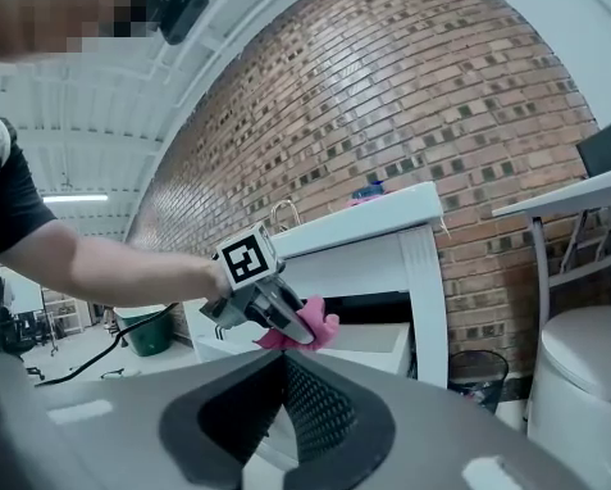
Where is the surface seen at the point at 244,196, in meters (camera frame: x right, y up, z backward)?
(-0.395, 0.317, -1.202)

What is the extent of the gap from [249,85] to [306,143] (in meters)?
0.759

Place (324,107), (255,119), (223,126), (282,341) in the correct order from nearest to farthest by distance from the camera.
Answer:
(282,341)
(324,107)
(255,119)
(223,126)

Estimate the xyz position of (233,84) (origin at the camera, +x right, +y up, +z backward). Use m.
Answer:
(-0.523, 1.269, -1.211)

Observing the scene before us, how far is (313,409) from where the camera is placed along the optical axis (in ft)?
0.241

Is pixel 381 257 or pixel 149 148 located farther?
pixel 149 148

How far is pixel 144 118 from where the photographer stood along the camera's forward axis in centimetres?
174.8

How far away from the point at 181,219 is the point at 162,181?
95.9 centimetres

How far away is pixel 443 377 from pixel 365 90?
101.2 cm

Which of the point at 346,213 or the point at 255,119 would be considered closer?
the point at 346,213

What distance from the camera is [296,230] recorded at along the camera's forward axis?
35.2 cm

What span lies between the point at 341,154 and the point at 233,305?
79.3cm

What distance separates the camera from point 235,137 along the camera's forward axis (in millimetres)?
1226

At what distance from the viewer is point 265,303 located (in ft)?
0.857

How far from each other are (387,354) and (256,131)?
1.282 m

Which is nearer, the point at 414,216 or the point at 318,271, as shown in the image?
the point at 414,216

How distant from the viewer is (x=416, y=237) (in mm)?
275

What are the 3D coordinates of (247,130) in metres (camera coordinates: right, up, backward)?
(-0.363, 0.762, -1.142)

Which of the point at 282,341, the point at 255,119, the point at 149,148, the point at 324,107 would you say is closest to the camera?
the point at 282,341

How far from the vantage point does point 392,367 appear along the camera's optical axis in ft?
0.684

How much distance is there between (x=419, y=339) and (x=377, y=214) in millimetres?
209

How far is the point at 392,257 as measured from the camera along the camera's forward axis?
29.9 centimetres

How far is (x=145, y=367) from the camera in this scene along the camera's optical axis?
1.424 meters
